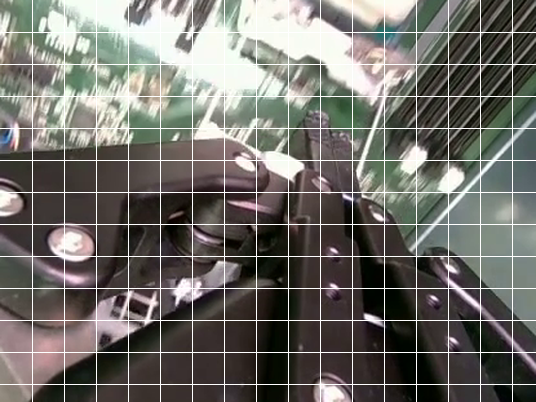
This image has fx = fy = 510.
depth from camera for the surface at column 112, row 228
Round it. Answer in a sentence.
In camera coordinates, the surface at column 112, row 228 has a depth of 0.08 metres.
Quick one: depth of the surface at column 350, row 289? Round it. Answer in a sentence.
The scene depth at the surface at column 350, row 289 is 0.09 metres.
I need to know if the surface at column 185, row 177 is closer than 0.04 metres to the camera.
no
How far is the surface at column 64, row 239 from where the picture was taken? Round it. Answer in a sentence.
The camera sees the surface at column 64, row 239 at a depth of 0.07 metres.
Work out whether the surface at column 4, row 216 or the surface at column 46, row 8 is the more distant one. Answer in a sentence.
Of the surface at column 4, row 216 and the surface at column 46, row 8, the one with the larger depth is the surface at column 46, row 8.
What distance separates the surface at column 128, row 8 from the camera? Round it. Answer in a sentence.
Relative to the camera, the surface at column 128, row 8 sits at a depth of 0.19 metres.
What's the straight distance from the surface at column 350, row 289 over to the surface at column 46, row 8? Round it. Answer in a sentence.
The surface at column 350, row 289 and the surface at column 46, row 8 sit about 0.18 metres from each other.
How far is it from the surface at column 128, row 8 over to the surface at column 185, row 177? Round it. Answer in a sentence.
From the surface at column 128, row 8 to the surface at column 185, row 177 it is 0.12 metres.
